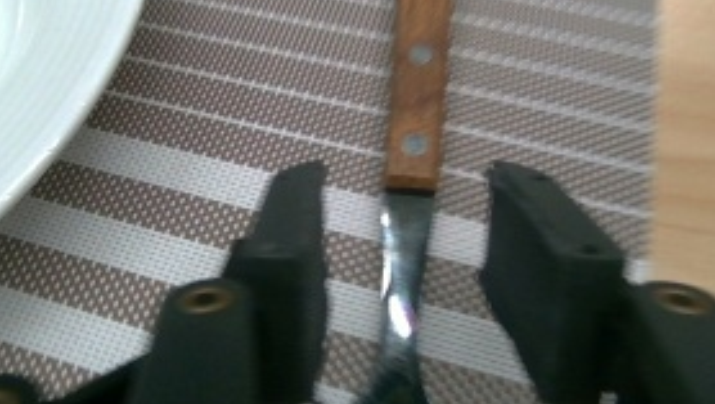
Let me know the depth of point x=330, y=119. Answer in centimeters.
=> It's roughly 14.4 centimeters from the lens.
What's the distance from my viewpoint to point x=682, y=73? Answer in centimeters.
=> Roughly 14.7 centimeters.
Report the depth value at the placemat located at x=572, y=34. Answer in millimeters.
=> Around 153 millimeters.
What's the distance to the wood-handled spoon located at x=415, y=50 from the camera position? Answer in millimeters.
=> About 141 millimeters from the camera.
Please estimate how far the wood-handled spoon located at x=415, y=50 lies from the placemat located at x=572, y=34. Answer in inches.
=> 1.9 inches
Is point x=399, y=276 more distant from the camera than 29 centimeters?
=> No.
